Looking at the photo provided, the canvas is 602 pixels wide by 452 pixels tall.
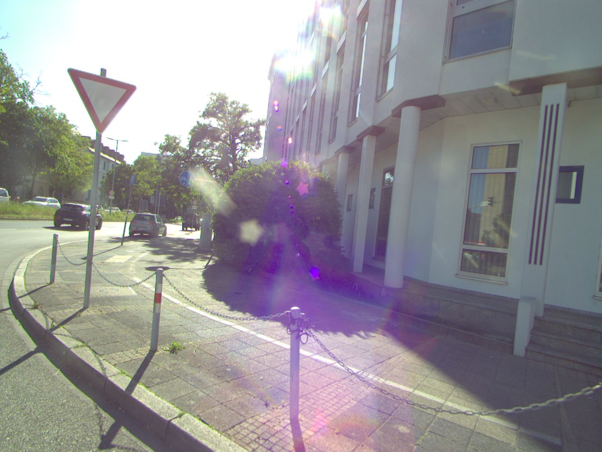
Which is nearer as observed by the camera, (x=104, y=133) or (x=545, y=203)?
(x=104, y=133)

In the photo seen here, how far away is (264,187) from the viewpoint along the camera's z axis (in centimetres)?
980

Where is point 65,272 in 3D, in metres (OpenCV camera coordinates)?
(-5.33, 1.02, 8.27)

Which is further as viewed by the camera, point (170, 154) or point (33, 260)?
point (170, 154)

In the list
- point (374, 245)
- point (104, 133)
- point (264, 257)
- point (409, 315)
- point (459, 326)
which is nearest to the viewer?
point (104, 133)

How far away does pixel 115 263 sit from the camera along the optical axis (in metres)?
10.3

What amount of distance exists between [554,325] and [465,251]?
2577 mm

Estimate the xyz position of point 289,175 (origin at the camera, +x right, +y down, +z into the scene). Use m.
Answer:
(-0.33, -1.32, 10.17)

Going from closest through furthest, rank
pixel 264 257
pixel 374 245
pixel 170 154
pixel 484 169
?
1. pixel 484 169
2. pixel 264 257
3. pixel 374 245
4. pixel 170 154

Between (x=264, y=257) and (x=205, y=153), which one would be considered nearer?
(x=264, y=257)

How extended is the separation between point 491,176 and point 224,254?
7.64 m

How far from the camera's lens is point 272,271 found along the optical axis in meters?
9.89

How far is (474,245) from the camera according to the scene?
7.88 metres

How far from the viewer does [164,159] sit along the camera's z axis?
2985 centimetres

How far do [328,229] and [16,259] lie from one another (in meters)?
8.36

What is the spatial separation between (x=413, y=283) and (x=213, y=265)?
19.9 ft

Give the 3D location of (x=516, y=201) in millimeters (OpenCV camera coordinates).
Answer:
(4149, -454, 7277)

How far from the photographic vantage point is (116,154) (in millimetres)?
42439

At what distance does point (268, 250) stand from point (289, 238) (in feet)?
2.21

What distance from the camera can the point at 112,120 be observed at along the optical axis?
5060 millimetres

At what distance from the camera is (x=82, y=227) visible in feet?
72.1

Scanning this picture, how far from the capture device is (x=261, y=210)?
371 inches

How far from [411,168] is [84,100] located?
18.4ft
